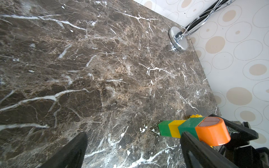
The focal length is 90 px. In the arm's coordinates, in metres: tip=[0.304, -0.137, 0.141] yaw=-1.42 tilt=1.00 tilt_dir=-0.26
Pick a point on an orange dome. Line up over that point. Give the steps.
Orange dome: pixel (213, 132)
Spot straight below the gripper: (99, 132)
Gap right in the image ≈ 0.165 m
Gap up in the image ≈ 0.001 m
Image right, in the arm's axes = (cos(yaw), sin(yaw)) = (cos(-1.42), sin(-1.42)) = (0.150, -0.989)
Image up, in the arm's axes = (-sin(yaw), cos(yaw)) = (0.989, 0.150)
Move = gap right * image right + gap up * image up = 0.165 * (0.150, -0.989) + 0.001 * (0.989, 0.150) = (0.026, -0.163) m
Target = tip + move = (0.304, -0.137) + (0.026, -0.163) = (0.330, -0.300) m
Distance to move = sqrt(0.026^2 + (-0.163)^2) = 0.165 m
Lined up already (within 0.02 m)? 0.165 >= 0.02, so no
